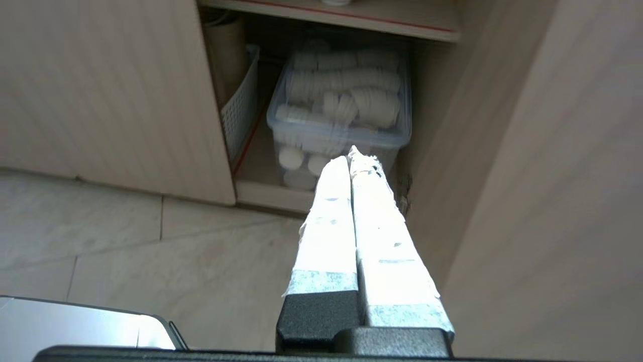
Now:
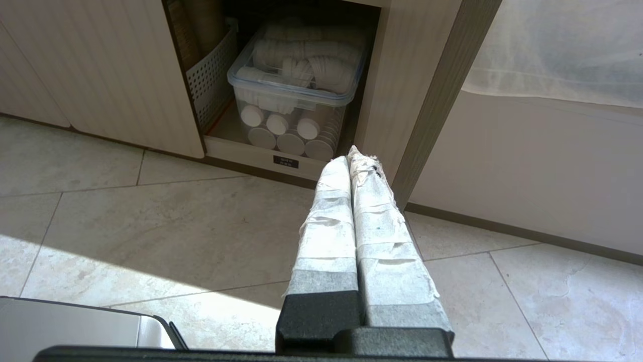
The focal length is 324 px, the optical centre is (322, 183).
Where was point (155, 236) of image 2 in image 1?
[192, 302]
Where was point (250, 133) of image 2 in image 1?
[286, 175]
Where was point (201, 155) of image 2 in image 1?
[232, 200]
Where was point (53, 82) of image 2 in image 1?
[59, 133]
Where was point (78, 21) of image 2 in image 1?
[96, 70]
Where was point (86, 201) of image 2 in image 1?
[105, 265]
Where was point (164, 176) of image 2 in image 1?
[190, 226]
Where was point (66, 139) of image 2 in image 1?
[70, 189]
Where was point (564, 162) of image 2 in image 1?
out of view
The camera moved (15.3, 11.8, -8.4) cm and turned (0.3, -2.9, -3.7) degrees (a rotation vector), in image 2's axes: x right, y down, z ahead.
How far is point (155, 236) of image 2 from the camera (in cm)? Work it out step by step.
In image 1: (192, 302)
Lens distortion: small
Without the rotation = (192, 302) rotated by (-0.3, 2.9, 3.7) degrees = (203, 294)
Disparity in y = 294 − 236 = 58 px
Pixels from centre = 294 − 183 = 111 px
Depth = (focal length × move down − pixels from centre × move ahead) / disparity = (324 × 11.8 − 111 × (-8.4)) / 58 = (3823.2 − (-932.4)) / 58 = 4755.6 / 58 = 82.0 cm
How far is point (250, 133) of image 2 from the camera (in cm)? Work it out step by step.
In image 1: (286, 175)
Lens distortion: small
Without the rotation = (286, 175) rotated by (-0.3, 2.9, 3.7) degrees = (303, 175)
Disparity in x = 303 − 250 = 53 px
Pixels from centre = 303 − 322 = -19 px
Depth = (focal length × move right − pixels from centre × move ahead) / disparity = (324 × 15.3 − (-19) × (-8.4)) / 53 = (4957.2 − 159.6) / 53 = 4797.6 / 53 = 90.5 cm
